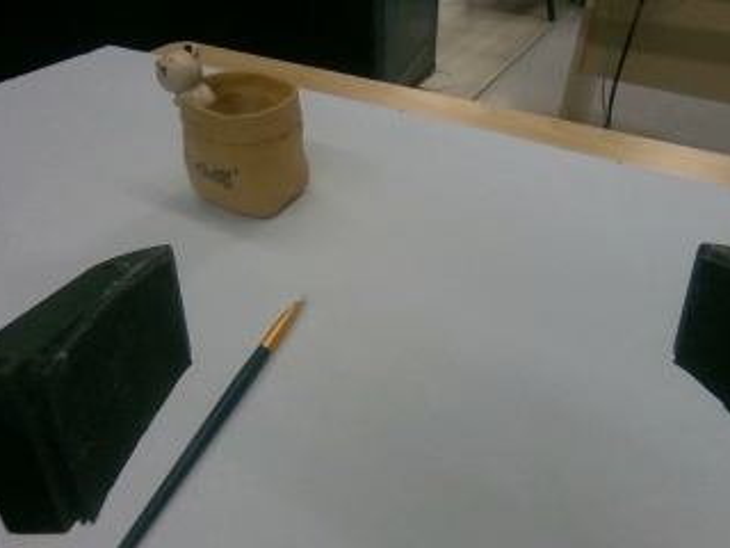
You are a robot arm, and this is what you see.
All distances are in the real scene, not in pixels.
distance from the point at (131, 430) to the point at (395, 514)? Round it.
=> 16 centimetres.
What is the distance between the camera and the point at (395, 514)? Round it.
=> 20 centimetres.
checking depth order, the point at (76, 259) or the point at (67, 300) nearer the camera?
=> The point at (67, 300).
